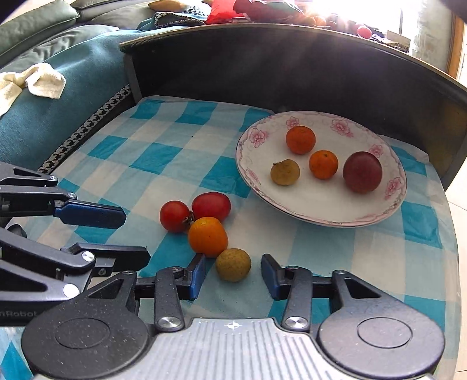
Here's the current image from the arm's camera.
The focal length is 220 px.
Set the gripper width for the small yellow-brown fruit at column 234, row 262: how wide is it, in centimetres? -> 2.6 centimetres.
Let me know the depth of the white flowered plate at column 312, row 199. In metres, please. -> 0.197 metres.
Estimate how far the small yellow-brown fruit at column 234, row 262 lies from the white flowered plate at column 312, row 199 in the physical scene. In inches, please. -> 3.9 inches.
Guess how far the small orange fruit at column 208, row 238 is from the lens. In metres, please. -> 0.159 metres.
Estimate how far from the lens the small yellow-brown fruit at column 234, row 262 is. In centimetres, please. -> 15.0 centimetres.
